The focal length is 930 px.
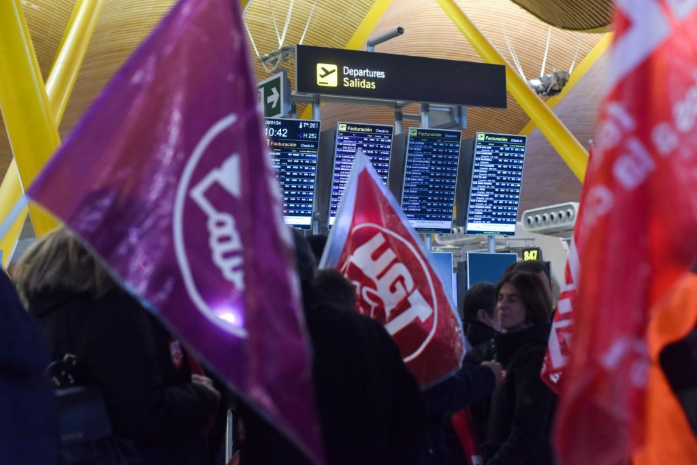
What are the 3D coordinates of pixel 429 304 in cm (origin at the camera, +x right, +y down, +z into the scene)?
(30, 27, 351)

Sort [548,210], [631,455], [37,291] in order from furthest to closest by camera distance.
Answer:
[548,210] → [37,291] → [631,455]

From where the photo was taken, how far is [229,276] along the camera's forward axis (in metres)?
1.80

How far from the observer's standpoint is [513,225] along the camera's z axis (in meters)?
10.2

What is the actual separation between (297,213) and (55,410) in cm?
650

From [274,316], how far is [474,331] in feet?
9.32

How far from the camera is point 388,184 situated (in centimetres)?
959

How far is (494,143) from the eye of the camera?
32.7 feet

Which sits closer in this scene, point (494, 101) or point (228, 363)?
point (228, 363)

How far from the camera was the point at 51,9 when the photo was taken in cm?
1978

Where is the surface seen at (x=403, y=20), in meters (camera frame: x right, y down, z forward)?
(1.33, -5.09, 22.39)

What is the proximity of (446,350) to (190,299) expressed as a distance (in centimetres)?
181

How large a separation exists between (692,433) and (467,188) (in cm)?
818

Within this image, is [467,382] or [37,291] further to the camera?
[467,382]

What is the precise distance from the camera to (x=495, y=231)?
9961 mm

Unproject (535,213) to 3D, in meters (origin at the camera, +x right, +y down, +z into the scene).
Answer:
(3.35, -0.34, 16.75)

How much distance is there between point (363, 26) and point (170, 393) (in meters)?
19.9

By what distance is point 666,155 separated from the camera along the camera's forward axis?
5.03 ft

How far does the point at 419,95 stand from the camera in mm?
8930

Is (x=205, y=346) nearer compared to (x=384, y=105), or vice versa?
(x=205, y=346)

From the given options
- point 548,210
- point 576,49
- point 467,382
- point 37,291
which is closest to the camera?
point 37,291

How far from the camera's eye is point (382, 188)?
373cm

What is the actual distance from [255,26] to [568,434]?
20223 millimetres
